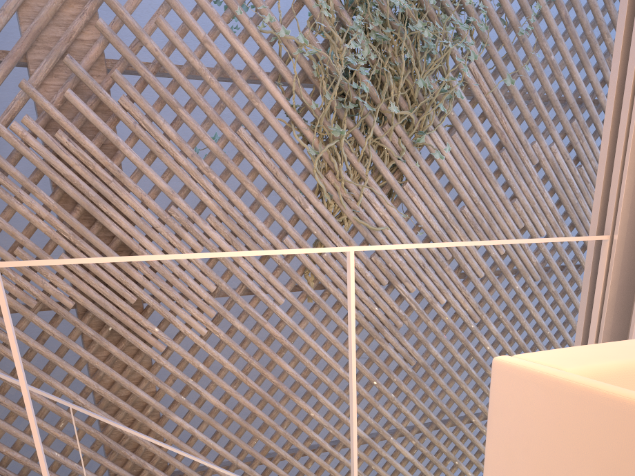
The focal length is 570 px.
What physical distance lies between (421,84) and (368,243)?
63cm

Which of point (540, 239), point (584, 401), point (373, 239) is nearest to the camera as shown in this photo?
point (584, 401)

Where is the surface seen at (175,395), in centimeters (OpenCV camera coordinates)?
(-59, 61, 231)

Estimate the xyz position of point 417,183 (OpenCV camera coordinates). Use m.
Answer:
(0.44, -0.22, 2.79)

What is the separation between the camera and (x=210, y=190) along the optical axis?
2.41 meters

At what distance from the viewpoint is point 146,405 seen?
234 cm

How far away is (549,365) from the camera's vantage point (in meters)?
0.70

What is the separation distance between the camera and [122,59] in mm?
2365

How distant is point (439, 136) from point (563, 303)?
1.15 meters

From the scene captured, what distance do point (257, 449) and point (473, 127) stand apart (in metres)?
2.42

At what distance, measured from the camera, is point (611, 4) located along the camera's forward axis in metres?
3.23

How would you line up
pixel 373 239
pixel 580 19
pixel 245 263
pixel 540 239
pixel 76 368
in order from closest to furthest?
1. pixel 540 239
2. pixel 76 368
3. pixel 245 263
4. pixel 373 239
5. pixel 580 19

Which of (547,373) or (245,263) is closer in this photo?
(547,373)

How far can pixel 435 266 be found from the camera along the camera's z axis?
2846mm

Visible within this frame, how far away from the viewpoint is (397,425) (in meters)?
2.76

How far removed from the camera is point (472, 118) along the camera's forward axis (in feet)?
9.57

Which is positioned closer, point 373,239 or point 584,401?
point 584,401

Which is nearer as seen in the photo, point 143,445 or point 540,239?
point 540,239

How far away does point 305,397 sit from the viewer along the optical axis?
2.62 metres

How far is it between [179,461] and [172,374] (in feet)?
1.27

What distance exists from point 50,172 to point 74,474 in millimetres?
1114

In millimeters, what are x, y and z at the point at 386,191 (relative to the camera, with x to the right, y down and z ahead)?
(308, -185, 2801)

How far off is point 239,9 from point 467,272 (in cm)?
142
